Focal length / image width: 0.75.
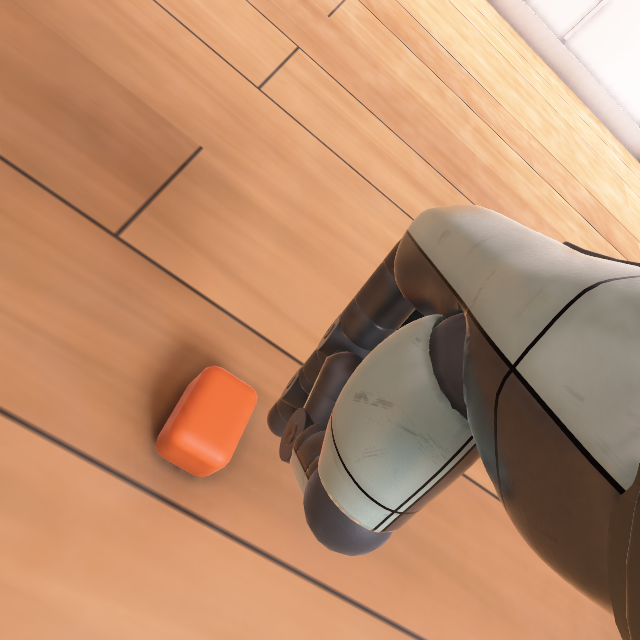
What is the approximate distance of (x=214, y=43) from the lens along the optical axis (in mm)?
450

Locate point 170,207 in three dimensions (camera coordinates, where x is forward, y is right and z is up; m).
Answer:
(0.333, -0.103, 0.077)

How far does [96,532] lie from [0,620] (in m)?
0.045

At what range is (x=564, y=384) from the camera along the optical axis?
0.063 metres

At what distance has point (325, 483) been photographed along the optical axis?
106 millimetres

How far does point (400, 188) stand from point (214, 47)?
22.7 centimetres

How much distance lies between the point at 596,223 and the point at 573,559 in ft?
3.075

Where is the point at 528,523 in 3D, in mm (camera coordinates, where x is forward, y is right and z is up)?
(68, 29, -28)

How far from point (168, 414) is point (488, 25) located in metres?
1.142

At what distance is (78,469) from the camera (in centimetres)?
23.1

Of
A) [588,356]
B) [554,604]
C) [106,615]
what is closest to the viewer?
[588,356]

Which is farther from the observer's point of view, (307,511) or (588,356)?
(307,511)

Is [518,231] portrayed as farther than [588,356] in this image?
Yes

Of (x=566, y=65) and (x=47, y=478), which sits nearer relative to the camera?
(x=47, y=478)

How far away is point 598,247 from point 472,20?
555 millimetres

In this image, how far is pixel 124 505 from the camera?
23.5 cm

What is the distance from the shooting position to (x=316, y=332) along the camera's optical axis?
14.08 inches

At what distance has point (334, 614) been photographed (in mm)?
269

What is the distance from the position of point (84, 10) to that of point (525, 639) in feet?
1.853

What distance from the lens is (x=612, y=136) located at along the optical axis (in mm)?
1264

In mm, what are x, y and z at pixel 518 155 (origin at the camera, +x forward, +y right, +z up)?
(784, 321, 266)

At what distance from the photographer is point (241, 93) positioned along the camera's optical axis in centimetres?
43.8

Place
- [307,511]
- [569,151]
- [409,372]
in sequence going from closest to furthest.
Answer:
[409,372] → [307,511] → [569,151]
